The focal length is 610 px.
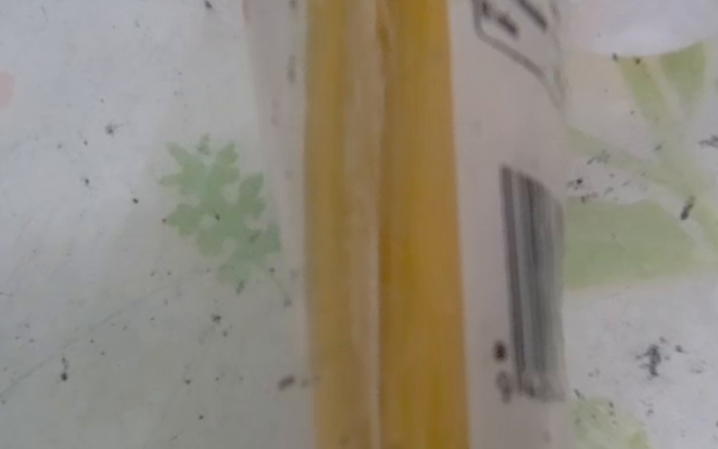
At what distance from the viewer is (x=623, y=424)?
0.369ft

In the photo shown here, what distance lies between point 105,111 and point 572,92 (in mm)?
106

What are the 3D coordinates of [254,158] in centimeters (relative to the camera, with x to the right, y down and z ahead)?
(-2.2, -1.3, 14.2)

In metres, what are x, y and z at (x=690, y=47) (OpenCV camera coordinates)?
(0.074, -0.037, 0.128)

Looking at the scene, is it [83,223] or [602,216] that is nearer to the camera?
[602,216]

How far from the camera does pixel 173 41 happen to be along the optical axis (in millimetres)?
153

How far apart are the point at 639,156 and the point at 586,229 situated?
1.9 cm

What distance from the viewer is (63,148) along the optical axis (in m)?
0.152

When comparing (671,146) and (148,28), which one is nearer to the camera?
(671,146)

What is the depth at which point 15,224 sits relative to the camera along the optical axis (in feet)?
0.489

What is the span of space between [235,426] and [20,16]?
0.107 m

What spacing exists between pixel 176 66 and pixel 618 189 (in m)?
0.104

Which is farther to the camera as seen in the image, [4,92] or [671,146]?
[4,92]

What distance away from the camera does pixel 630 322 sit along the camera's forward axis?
11.7cm

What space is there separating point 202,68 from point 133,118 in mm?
19

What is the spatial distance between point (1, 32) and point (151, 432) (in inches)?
3.83

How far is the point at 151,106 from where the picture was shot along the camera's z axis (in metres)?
0.150

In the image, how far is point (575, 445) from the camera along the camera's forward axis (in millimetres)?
113

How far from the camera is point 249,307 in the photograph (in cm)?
13.4

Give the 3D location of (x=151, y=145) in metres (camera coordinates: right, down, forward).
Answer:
(-0.045, -0.016, 0.147)

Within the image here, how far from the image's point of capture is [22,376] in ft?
0.459
